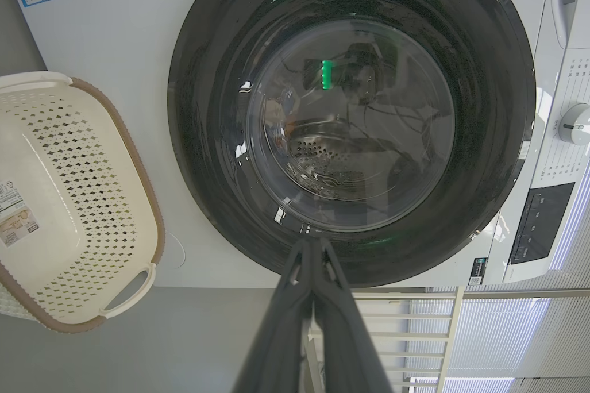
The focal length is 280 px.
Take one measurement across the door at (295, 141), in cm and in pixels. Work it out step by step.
True size: about 43.7 cm
Edges: (172, 141), (521, 141)
Apparent size = 521 - 172 = 349 px
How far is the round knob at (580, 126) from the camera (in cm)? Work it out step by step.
True size: about 5.1 cm
Edges: (575, 144), (587, 104)
Apparent size = sqrt((587 - 575)^2 + (144 - 104)^2) = 42 px
Depth = focal length * true size / apparent size = 280 * 5.1 / 42 = 34.0 cm
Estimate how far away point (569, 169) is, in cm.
38.1
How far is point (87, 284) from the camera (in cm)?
38.0
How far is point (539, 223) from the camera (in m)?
0.426
